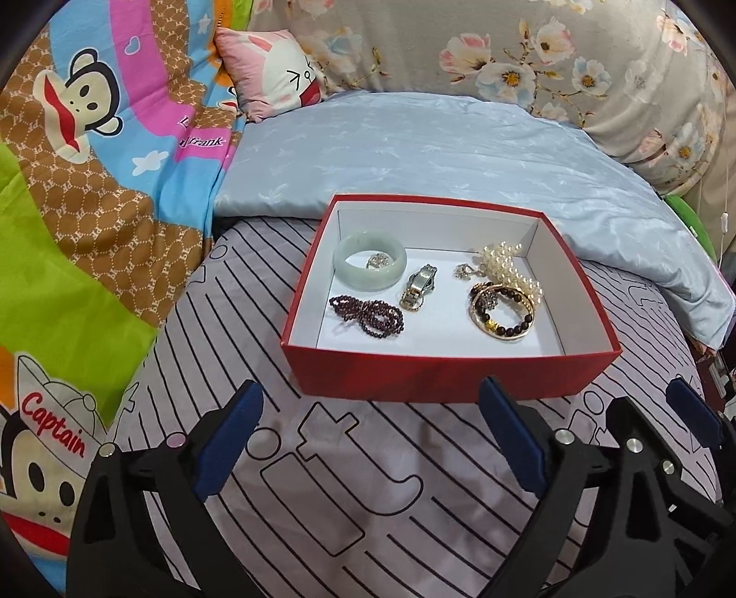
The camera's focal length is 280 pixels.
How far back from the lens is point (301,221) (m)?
0.345
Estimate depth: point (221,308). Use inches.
9.8
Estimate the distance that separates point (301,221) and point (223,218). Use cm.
12.3
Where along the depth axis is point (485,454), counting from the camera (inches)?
6.4
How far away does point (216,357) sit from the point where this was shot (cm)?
21.3
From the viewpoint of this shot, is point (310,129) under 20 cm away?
Nope.
